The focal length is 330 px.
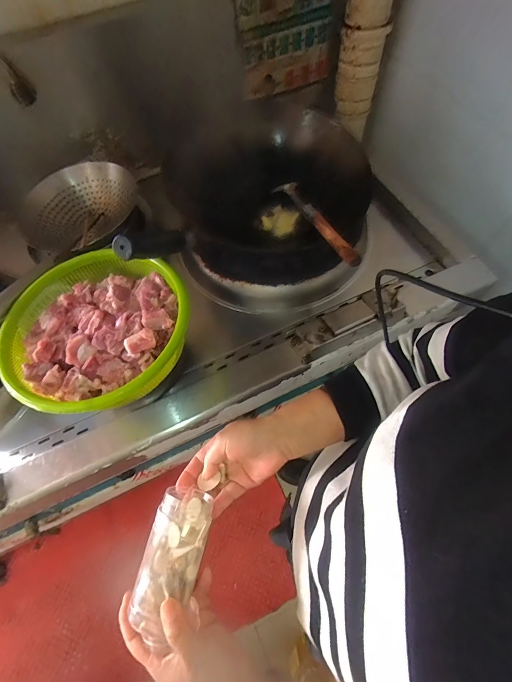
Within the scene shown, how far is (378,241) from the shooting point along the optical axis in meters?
0.836

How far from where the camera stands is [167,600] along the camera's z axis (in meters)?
0.298

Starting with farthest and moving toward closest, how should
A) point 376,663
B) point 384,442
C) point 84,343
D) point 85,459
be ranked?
1. point 85,459
2. point 84,343
3. point 384,442
4. point 376,663

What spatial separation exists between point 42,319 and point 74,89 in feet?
1.981

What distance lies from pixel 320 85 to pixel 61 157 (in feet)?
2.333

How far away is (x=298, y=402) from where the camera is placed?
0.370 metres

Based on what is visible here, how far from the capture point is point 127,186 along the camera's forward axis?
31.57 inches

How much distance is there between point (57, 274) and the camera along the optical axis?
54.5 cm

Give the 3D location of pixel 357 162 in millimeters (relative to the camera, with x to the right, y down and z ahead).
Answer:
(236, -415, 763)

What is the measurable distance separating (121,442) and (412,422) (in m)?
0.575

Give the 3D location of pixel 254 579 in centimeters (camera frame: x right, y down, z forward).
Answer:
(-0.6, 85.9, 118.5)

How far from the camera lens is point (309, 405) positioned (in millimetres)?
364

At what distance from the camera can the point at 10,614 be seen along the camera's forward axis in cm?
120.0

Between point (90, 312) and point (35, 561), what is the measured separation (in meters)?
1.261

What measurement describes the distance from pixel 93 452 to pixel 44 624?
3.620 feet

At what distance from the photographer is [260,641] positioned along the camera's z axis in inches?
42.29

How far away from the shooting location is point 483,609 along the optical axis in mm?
157

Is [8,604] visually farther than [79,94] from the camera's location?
Yes

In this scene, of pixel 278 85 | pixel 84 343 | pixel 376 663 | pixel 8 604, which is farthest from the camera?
pixel 8 604

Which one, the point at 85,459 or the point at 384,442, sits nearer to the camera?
the point at 384,442

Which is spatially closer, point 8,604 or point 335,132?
point 335,132

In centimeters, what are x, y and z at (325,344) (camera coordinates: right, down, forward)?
(13.4, 0.6, 63.0)

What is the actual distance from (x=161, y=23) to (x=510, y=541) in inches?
42.15
